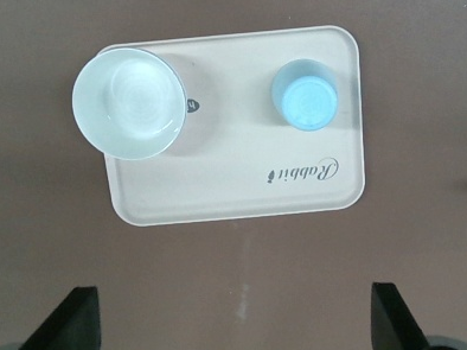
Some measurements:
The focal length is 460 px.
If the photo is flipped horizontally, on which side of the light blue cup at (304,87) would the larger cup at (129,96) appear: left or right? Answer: right
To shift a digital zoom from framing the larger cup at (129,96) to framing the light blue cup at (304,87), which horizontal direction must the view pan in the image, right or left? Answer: right
